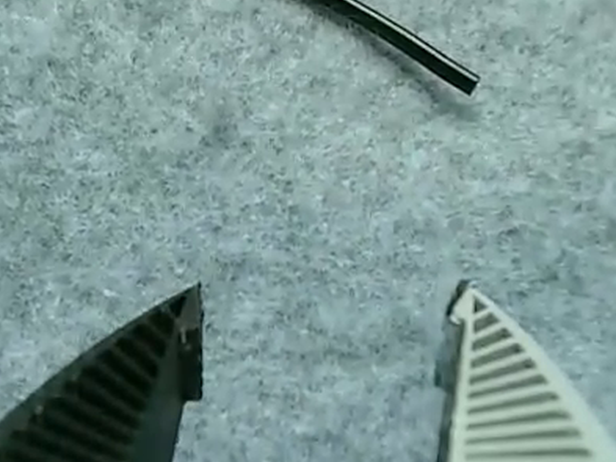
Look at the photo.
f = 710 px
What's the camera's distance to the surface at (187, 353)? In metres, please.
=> 0.119
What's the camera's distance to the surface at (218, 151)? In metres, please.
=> 0.157
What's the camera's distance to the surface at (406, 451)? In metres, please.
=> 0.154
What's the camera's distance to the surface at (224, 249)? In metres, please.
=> 0.156
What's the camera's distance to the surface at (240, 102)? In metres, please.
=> 0.158
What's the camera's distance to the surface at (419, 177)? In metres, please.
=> 0.155
